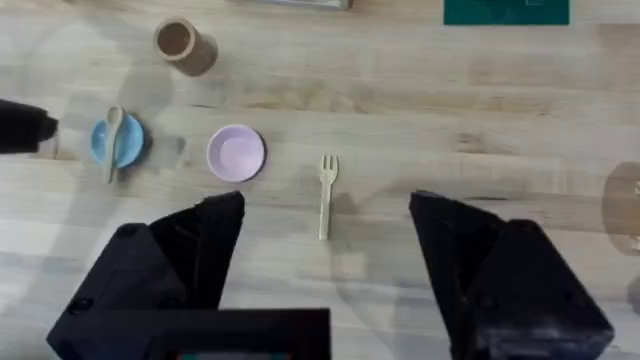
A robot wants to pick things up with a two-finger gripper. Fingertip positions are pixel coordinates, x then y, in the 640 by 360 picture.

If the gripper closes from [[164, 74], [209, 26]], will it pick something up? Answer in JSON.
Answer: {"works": true}

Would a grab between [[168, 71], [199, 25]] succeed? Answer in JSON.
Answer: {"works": true}

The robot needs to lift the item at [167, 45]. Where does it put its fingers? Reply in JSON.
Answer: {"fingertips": [[165, 70], [204, 27]]}

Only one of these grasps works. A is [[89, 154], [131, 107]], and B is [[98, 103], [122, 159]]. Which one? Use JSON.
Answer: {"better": "A", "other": "finger_hits_object"}

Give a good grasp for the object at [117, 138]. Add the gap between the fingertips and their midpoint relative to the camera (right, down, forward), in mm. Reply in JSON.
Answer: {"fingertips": [[99, 165], [138, 115]], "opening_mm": 90, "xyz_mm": [-290, -49, 516]}

